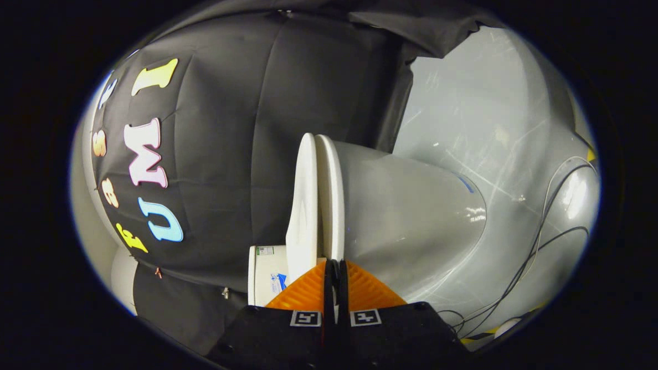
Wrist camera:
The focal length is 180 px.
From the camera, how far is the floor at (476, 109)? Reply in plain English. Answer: From the lens, the floor at (476, 109) is about 12.5in away.
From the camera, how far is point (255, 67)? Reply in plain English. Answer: From the lens, point (255, 67) is about 18.7in away.
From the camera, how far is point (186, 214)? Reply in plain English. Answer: From the lens, point (186, 214) is about 27.1in away.
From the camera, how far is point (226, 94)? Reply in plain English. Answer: From the lens, point (226, 94) is about 19.7in away.
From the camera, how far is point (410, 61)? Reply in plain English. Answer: From the lens, point (410, 61) is about 21.8in away.
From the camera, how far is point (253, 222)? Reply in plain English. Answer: From the lens, point (253, 222) is about 31.4in away.
